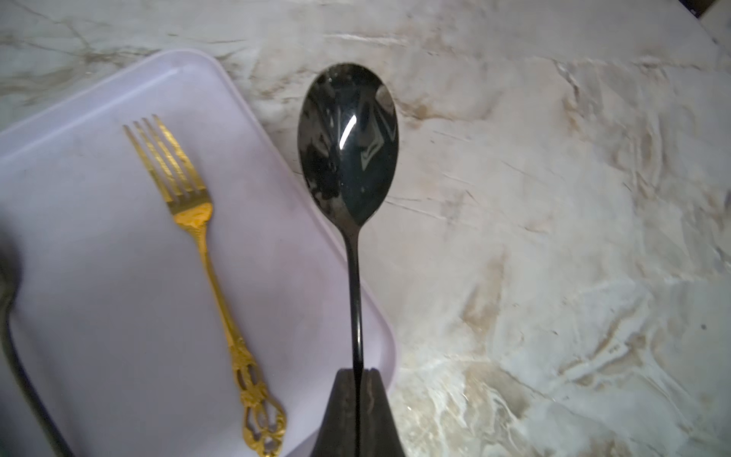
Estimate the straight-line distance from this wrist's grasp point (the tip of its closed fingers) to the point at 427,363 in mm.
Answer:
80

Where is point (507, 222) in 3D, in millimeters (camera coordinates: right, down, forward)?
(103, -7, 181)

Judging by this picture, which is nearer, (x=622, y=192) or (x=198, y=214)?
(x=198, y=214)

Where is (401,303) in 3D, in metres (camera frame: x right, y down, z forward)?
(0.025, 0.042, 0.165)

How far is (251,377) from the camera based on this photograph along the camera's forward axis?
149 millimetres

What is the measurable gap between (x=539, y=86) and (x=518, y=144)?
2.14 inches

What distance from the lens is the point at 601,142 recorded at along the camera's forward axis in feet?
0.652

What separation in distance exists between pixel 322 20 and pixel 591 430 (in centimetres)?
32.7

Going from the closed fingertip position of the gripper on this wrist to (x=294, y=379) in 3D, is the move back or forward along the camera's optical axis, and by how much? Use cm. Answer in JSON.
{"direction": "forward", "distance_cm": 5.6}

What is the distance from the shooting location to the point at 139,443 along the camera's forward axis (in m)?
0.140

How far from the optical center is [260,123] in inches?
7.21

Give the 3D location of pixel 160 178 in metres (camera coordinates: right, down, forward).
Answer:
(-0.132, -0.034, 0.168)

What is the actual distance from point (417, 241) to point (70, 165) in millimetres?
233

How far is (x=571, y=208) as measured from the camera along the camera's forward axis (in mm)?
186

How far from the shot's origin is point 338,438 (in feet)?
0.210

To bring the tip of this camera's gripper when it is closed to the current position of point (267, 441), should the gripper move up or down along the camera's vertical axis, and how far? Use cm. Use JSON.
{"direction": "down", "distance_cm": 5.9}

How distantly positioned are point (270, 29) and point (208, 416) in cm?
25.2

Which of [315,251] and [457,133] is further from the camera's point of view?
[457,133]

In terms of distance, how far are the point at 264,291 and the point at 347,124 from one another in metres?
0.115

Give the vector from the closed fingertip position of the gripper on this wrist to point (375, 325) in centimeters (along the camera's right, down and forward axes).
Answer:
(0.9, 0.3, 6.5)

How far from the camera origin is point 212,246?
0.532 feet

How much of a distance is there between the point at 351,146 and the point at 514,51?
0.211 meters

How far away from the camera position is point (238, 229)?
165 millimetres

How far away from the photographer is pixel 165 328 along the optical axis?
0.496 ft
